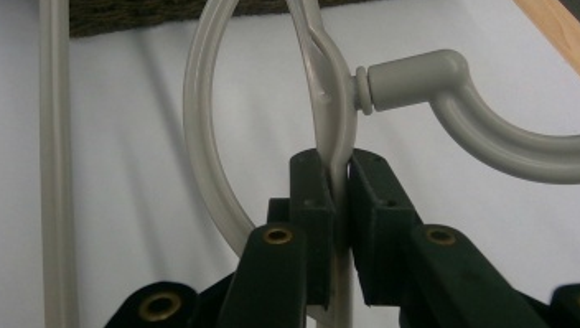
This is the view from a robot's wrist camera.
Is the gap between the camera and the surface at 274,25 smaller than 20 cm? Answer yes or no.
No
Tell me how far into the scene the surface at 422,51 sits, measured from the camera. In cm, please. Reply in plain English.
From where the picture was taken, the surface at 422,51 is about 31.7 cm away.
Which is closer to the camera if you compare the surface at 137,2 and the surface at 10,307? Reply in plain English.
Of the surface at 137,2 and the surface at 10,307, the one in front from the camera's view is the surface at 10,307.
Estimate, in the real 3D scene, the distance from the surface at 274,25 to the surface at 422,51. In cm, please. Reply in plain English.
The actual distance between the surface at 274,25 and the surface at 422,51 is close to 13.4 cm.
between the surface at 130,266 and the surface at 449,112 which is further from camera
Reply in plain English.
Ranking the surface at 130,266 and the surface at 449,112 by depth, the farther comes out as the surface at 130,266.
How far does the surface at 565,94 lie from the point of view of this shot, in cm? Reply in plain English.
Seen from the camera, the surface at 565,94 lies at a depth of 31.8 cm.
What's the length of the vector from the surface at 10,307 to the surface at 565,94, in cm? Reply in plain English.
The surface at 565,94 lies at a distance from the surface at 10,307 of about 44.2 cm.
